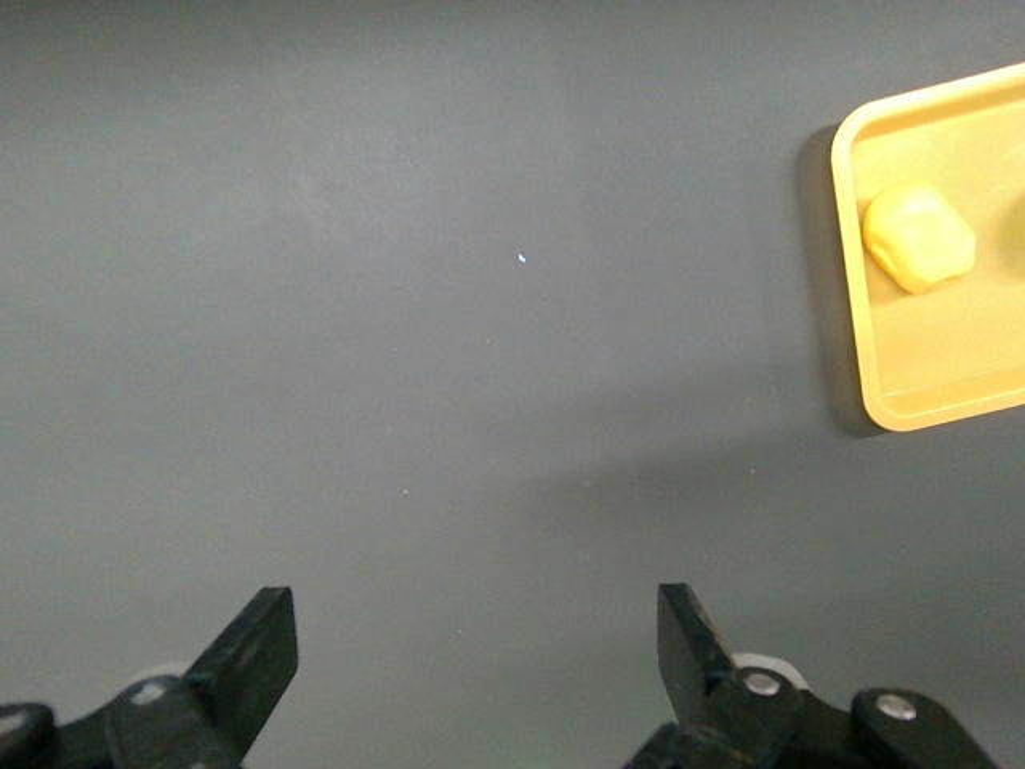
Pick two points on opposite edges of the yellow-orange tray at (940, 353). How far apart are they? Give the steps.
Real size ≈ 26.4 cm
Edge pixels: (928, 88), (928, 425)
Size in the image = 425 - 88 = 337 px
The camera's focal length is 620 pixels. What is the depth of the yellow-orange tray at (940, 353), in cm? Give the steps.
Depth = focal length · real size / size in the image = 620 · 26.4 / 337 = 48.6 cm
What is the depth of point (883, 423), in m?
0.52
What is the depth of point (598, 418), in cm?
54.0
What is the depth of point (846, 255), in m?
0.49
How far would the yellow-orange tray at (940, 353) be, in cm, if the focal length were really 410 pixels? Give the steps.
Depth = focal length · real size / size in the image = 410 · 26.4 / 337 = 32.1 cm
